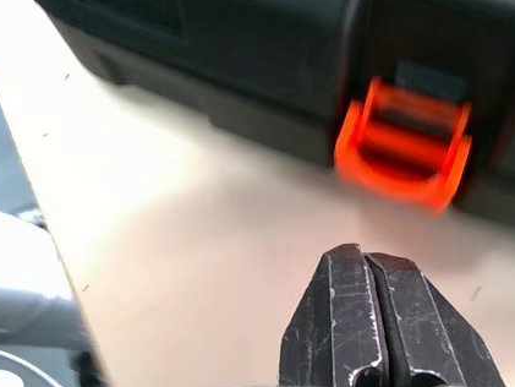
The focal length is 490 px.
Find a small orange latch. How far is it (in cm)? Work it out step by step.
Position in the image: (403, 145)
Edges: (343, 123), (466, 162)
Size in pixels = sqrt((466 - 343)**2 + (162 - 123)**2) = 129 px
Actual size ~ 2.9 cm
Distance = focal length * actual size / size in pixels = 490 * 2.9 / 129 = 11.0 cm
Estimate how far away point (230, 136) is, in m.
0.15
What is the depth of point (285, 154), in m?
0.15
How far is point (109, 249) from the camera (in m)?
0.14
